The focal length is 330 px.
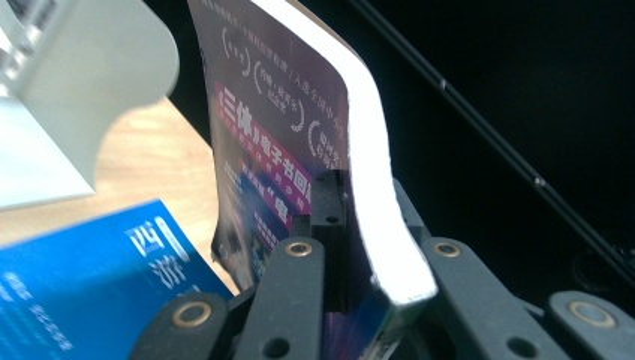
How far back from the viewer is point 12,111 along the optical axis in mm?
317

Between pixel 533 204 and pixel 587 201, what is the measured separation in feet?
0.468

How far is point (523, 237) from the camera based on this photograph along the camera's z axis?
109.7cm

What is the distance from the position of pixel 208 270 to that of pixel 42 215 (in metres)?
0.144

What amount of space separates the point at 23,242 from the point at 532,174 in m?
1.208

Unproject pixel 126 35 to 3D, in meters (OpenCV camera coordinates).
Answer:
(-0.173, -0.131, 0.292)

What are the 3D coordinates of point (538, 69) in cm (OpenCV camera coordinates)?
(66.5, -33.3, 97.4)

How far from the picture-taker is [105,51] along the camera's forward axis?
0.299 meters

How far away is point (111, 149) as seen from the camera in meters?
0.386

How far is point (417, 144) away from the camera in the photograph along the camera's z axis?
1166 millimetres

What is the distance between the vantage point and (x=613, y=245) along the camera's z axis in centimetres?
100.2

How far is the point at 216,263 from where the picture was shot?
1.254 ft

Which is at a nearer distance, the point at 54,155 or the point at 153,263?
the point at 153,263

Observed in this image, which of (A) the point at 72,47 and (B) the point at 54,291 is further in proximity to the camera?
(A) the point at 72,47

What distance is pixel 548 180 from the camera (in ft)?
3.380

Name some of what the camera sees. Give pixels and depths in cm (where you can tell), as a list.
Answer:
- grey bookend plate (83, 83): 31.0 cm
- blue book (89, 293): 20.7 cm
- magazine (285, 135)

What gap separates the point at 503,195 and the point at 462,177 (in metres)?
0.145

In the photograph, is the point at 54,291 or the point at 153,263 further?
the point at 153,263
